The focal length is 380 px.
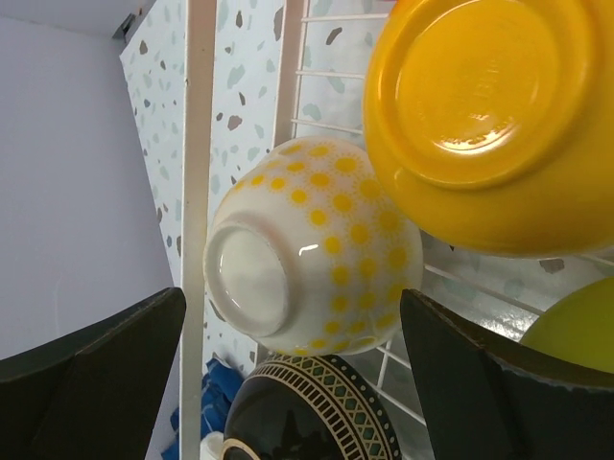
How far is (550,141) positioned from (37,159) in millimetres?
484

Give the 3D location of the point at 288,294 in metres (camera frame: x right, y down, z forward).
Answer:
(-0.010, 0.025, 0.149)

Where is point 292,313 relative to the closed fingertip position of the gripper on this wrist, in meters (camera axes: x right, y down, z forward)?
(0.000, 0.009, 0.005)

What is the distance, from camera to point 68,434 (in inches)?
2.99

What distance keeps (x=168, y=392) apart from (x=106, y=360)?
0.422 metres

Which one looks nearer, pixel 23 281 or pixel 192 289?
pixel 192 289

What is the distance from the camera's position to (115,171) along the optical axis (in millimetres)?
462

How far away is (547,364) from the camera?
7.5 centimetres

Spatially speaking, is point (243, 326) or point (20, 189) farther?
point (20, 189)

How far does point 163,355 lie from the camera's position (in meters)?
0.124

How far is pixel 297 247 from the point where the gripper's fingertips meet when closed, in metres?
0.019

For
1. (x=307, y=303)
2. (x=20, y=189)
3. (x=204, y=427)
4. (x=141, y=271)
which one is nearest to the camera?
(x=307, y=303)

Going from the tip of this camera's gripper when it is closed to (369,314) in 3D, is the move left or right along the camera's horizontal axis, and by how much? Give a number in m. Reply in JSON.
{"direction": "right", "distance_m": 0.033}

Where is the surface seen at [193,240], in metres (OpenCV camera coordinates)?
(-0.061, 0.004, 0.191)

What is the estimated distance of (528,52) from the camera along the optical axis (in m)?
0.082

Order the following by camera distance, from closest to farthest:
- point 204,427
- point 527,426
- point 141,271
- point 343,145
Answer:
point 527,426 < point 343,145 < point 204,427 < point 141,271

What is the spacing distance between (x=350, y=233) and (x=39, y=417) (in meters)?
0.112

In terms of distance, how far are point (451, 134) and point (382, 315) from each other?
0.312 feet

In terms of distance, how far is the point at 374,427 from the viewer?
0.624 ft

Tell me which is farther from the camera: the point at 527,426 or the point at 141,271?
the point at 141,271

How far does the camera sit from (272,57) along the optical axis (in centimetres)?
27.7

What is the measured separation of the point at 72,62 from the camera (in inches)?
17.56

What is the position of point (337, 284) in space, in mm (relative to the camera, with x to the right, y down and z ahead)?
(10, 21, 151)

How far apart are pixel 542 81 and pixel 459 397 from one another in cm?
7.6

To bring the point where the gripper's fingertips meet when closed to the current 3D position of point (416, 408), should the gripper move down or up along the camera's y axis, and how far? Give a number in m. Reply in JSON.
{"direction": "down", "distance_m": 0.089}

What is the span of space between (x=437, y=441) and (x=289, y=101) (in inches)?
6.82

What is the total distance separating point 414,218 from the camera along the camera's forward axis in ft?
0.433
